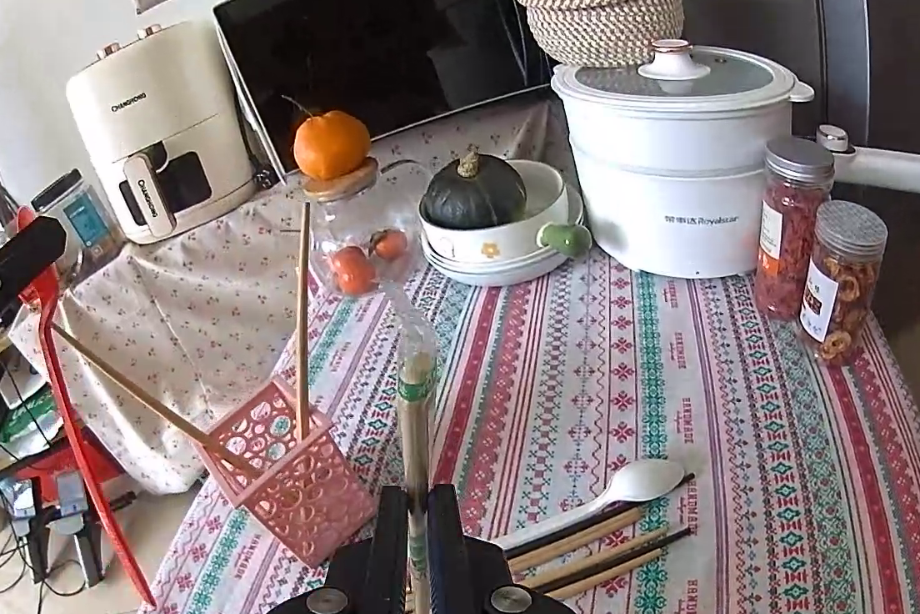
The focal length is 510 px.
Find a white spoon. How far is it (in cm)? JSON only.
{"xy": [634, 489], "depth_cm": 29.5}
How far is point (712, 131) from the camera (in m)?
0.305
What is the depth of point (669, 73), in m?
0.351
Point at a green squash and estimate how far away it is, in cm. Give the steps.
Location: (476, 193)
Edge pixels: (427, 189), (526, 189)
Size in pixels = 526 - 427 = 99 px
Real size: about 9.6 cm
Depth = focal length * real size / size in pixels = 510 * 9.6 / 99 = 49.5 cm
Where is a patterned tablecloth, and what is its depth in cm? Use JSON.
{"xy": [709, 418], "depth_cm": 32.3}
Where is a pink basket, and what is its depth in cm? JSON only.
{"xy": [292, 485], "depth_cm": 29.5}
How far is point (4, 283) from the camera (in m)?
0.133
